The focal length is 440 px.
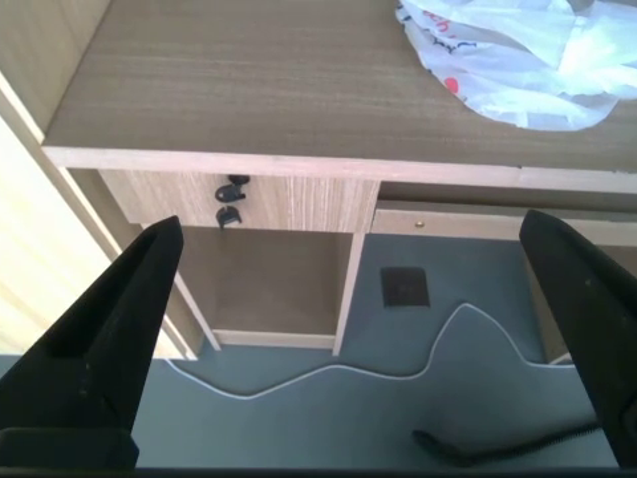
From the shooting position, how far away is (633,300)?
0.091m

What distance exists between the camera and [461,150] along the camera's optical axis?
41.2cm

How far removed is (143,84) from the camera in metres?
0.443

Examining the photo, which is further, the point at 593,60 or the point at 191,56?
the point at 191,56

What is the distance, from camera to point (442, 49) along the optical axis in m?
0.438

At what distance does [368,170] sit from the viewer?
0.409m

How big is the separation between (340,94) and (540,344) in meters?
0.886

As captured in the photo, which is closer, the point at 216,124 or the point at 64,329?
the point at 64,329

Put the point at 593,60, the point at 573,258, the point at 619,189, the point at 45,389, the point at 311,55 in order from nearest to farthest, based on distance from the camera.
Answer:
the point at 45,389 → the point at 573,258 → the point at 593,60 → the point at 619,189 → the point at 311,55

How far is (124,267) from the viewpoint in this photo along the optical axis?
0.104 metres

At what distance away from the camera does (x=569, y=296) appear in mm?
107

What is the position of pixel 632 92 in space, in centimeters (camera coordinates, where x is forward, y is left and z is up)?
(42.1, -29.8, 13.9)

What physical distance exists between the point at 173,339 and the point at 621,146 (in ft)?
2.459

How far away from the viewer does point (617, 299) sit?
91mm

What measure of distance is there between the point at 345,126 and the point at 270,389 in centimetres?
72.6

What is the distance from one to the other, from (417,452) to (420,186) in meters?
0.673

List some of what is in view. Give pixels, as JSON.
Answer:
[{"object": "white cord", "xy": [329, 367]}]

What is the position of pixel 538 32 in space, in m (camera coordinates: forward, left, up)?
(0.385, -0.191, 0.179)
